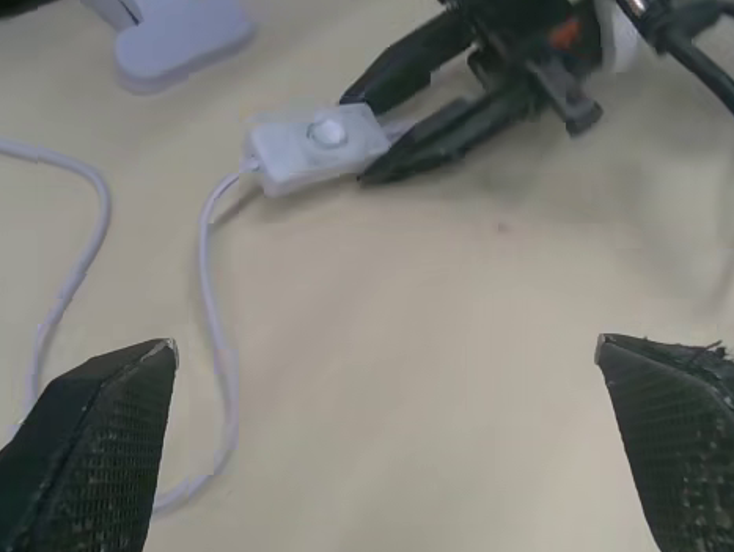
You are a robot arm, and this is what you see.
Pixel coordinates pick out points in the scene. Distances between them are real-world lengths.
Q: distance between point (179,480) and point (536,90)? Roughly 194 millimeters
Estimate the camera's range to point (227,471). Roughly 190 millimeters
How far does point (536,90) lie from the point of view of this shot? Roughly 248 millimeters
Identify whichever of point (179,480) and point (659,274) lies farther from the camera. Point (659,274)
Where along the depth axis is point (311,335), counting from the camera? Roughly 225 millimeters
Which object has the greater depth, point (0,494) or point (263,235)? Point (263,235)
